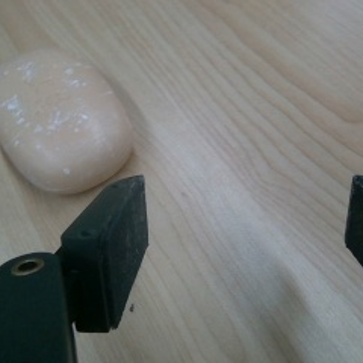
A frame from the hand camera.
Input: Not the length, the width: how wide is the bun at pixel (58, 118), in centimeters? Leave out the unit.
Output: 5.7
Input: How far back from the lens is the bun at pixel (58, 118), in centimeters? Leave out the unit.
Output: 14.6
